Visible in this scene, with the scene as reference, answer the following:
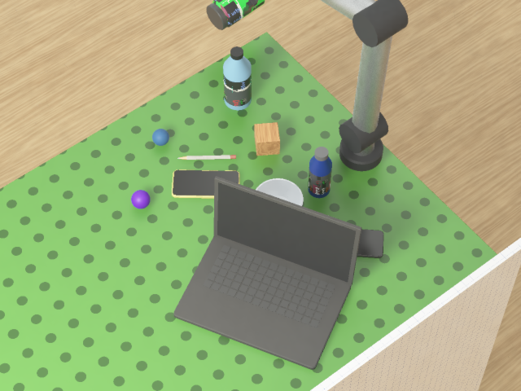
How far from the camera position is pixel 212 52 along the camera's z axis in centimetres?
426.6

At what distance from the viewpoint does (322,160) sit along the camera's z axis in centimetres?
272.0

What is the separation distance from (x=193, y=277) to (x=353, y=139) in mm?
473

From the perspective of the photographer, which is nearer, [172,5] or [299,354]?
[299,354]

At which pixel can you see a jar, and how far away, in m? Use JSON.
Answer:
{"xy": [227, 11], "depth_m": 2.946}

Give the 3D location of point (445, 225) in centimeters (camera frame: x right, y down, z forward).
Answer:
(41.3, 6.6, 278.2)

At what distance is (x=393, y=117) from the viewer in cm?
410.9

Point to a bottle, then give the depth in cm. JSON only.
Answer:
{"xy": [320, 173], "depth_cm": 274.3}

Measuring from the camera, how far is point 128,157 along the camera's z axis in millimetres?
2885

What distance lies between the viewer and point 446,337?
107.05 inches

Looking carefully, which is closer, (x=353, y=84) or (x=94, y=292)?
(x=94, y=292)

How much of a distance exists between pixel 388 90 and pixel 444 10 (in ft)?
1.37

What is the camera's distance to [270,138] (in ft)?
9.35

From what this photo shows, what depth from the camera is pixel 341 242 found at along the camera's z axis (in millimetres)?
2582

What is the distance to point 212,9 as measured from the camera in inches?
116.27

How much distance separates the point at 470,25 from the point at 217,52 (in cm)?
88.7

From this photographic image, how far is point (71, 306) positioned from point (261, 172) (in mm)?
538

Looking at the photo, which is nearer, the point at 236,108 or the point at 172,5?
the point at 236,108

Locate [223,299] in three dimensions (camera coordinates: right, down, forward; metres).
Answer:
(-0.079, 0.222, 2.661)
